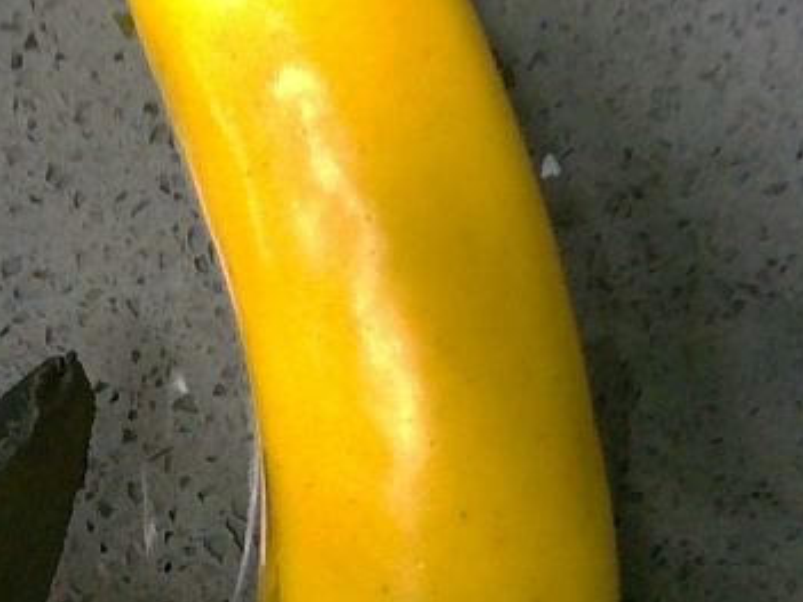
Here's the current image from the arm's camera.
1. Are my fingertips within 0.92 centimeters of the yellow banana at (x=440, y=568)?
no
